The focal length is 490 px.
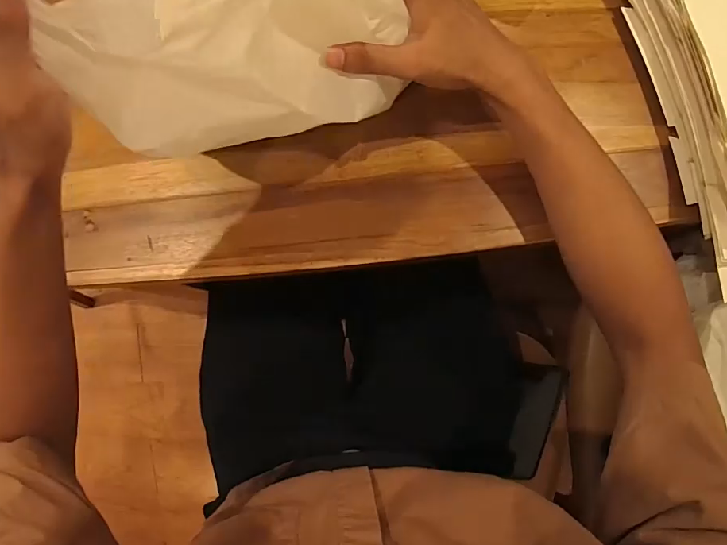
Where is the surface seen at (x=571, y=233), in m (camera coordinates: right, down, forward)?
(0.148, -0.023, 0.324)

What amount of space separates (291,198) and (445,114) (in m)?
0.141

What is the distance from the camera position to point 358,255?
375 millimetres

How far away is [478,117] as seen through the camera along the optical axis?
14.93 inches

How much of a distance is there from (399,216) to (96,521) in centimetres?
31.4

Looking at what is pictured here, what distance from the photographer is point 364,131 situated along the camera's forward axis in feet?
1.261

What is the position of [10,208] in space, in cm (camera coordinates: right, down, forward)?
(-17.0, -2.6, 19.2)

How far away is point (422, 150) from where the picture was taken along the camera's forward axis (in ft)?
1.244

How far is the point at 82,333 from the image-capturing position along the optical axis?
114.5 centimetres

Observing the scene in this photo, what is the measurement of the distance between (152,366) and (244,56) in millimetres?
1069

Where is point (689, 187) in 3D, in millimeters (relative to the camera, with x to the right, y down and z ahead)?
(283, -58, 347)

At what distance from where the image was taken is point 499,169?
374 millimetres

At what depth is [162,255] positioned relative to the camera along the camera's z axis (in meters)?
0.383

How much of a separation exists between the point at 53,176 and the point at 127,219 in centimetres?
19.7

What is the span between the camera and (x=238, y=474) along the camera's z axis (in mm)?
580

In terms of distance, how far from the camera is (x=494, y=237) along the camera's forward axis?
370 millimetres
